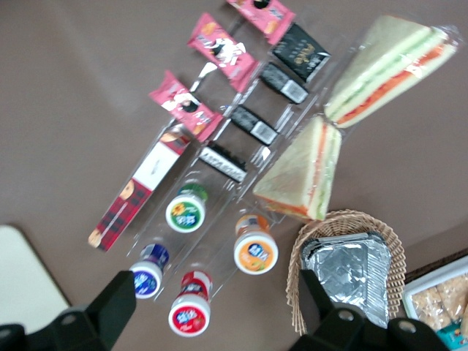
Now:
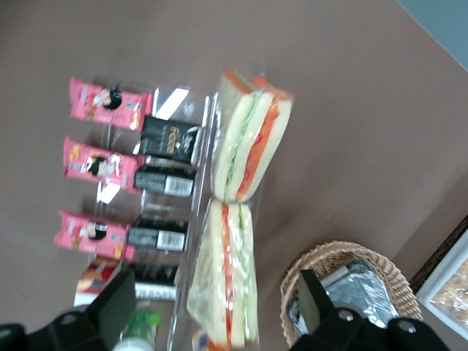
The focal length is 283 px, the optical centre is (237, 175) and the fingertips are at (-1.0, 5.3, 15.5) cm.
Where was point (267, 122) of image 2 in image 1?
[419, 61]
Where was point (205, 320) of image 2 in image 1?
[282, 194]
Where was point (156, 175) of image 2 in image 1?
[282, 73]
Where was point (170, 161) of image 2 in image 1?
[291, 70]
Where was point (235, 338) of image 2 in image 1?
[310, 212]
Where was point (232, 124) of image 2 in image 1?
[395, 49]
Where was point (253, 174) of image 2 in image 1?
[369, 105]
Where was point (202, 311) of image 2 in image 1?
[279, 189]
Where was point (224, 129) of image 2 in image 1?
[379, 53]
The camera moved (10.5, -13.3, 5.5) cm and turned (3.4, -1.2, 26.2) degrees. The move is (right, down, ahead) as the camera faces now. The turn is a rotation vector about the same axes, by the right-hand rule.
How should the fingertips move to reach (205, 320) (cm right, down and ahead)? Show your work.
Same point in image 1: (282, 194)
Lens distortion: small
With the camera's turn undone = (282, 194) rotated by (-3.4, 1.2, -26.2) degrees = (296, 187)
Disparity in y = 187 - 320 = -133 px
Pixels from centre = 187 - 175 = 12 px
Depth = (focal length × move down - pixels from centre × move ahead) / disparity = (283 × (-13.3) - 12 × 5.5) / (-133) = (-3763.9 - 66) / (-133) = -3829.9 / (-133) = 28.8 cm
Right of the camera ≈ -3.3 cm
Down from the camera ≈ 14.9 cm
From the fingertips = (right, down, depth) - fingertips = (-3.3, 14.9, 28.8) - (-1.0, 5.3, 15.5) = (-2.3, 9.6, 13.3) cm
Between the fingers? no
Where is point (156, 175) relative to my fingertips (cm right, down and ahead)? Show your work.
Same point in image 1: (282, 73)
Lens distortion: small
With the camera's turn undone = (282, 73) rotated by (-3.4, 1.2, -26.2) degrees = (242, 80)
Disparity in y = 80 - 175 = -95 px
Pixels from centre = 80 - 175 = -95 px
Depth = (focal length × move down - pixels from centre × move ahead) / disparity = (283 × (-13.3) - (-95) × 5.5) / (-95) = (-3763.9 - (-522.5)) / (-95) = -3241.4 / (-95) = 34.1 cm
Right of the camera = (x - centre x) × depth / focal length = (156 - 237) × 34.1 / 283 = -9.8 cm
Down from the camera = (y - centre y) × depth / focal length = (175 - 175) × 34.1 / 283 = 0.0 cm
From the fingertips = (right, down, depth) - fingertips = (-9.8, 0.0, 34.1) - (-1.0, 5.3, 15.5) = (-8.8, -5.3, 18.6) cm
Between the fingers? no
